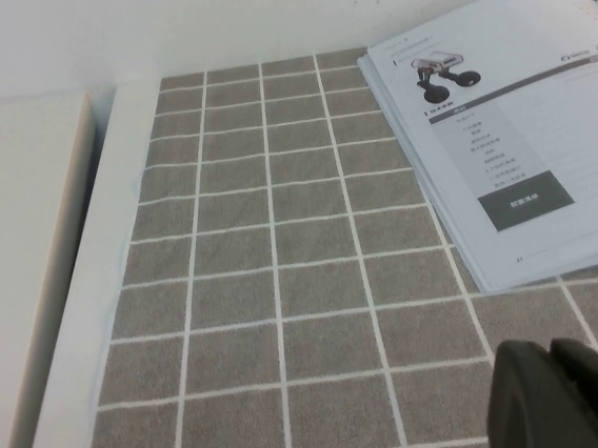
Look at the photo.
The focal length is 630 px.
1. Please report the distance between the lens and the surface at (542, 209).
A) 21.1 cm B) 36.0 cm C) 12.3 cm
B)
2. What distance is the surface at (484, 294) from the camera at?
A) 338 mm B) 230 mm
A)
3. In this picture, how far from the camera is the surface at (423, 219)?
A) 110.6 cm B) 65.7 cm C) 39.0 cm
C)
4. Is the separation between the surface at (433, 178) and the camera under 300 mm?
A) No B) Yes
A)
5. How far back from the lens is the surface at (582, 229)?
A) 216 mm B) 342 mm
B)
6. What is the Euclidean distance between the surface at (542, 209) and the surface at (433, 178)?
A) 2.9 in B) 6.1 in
A)
